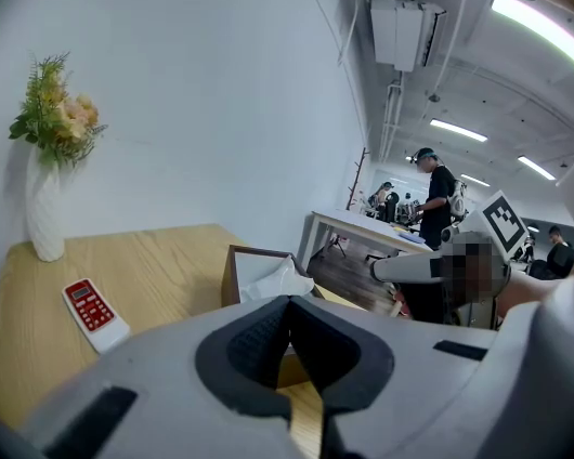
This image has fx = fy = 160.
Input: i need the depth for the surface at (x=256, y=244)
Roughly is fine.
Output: Looks like 34 inches.
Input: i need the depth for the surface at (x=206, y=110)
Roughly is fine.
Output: Looks like 15 inches.
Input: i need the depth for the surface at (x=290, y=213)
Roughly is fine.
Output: Looks like 43 inches.
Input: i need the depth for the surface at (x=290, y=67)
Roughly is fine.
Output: Looks like 23 inches.
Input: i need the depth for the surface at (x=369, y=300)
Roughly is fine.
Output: Looks like 64 inches.
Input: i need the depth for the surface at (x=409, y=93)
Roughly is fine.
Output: Looks like 74 inches.
